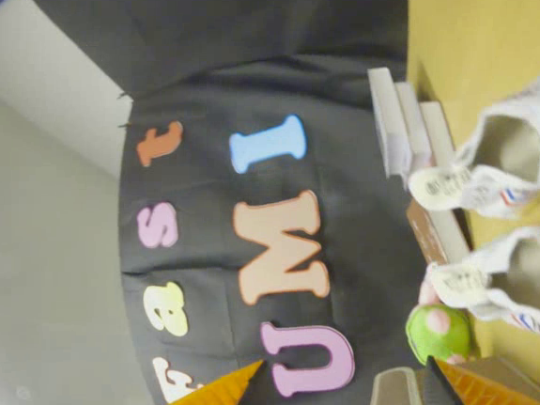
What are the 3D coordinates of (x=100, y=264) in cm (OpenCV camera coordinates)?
(-93.2, 32.3, 144.1)

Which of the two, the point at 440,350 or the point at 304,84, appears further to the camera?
the point at 304,84

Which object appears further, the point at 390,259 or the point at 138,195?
the point at 138,195

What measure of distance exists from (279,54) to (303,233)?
78.8cm

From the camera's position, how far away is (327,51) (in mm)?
1016

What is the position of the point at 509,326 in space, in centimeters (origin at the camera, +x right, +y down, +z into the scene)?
(28.1, 16.5, 25.6)

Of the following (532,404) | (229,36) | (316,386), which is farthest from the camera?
(229,36)

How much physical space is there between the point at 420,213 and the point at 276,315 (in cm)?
65.7

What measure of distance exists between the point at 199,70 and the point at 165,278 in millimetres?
965

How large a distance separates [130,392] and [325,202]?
1372mm

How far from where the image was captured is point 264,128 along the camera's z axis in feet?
3.630

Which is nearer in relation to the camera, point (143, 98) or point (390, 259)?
point (390, 259)

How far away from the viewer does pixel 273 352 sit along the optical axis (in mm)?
905

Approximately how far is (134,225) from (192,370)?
714mm

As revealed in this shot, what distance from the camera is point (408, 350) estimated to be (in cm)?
75.9

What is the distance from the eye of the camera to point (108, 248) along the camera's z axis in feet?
4.794

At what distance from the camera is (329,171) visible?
3.223 feet

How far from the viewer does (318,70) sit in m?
1.047

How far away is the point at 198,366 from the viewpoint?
3.246 ft

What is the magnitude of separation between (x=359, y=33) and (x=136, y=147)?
1077 millimetres

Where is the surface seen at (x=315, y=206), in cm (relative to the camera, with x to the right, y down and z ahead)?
(14.2, 1.3, 97.5)

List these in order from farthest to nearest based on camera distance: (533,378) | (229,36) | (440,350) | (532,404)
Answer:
(229,36) → (440,350) → (533,378) → (532,404)

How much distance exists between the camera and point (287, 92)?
1081mm
